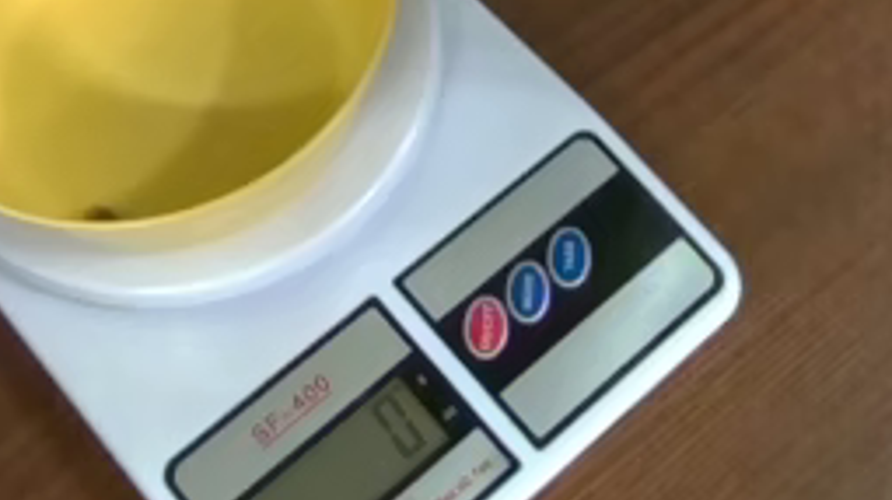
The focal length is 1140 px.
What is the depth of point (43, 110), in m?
0.288
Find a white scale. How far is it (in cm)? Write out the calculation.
Location: (341, 375)
Endpoints: (101, 443), (560, 82)
Size in pixels = √((560 − 101)² + (443 − 82)²) = 584 px
Actual size ≈ 15.1 cm
Depth = focal length × actual size ÷ size in pixels = 1140 × 15.1 ÷ 584 = 29.5 cm
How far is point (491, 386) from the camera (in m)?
0.283
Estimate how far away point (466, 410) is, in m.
0.281
